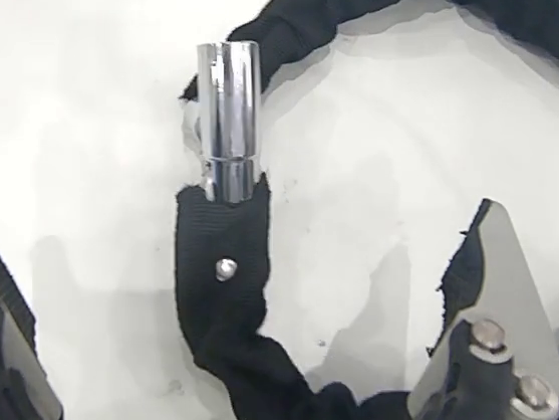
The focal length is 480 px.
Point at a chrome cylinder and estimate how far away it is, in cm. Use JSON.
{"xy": [228, 65], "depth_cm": 13.1}
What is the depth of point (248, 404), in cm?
13.6
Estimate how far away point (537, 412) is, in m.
0.077
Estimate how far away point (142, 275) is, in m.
0.163
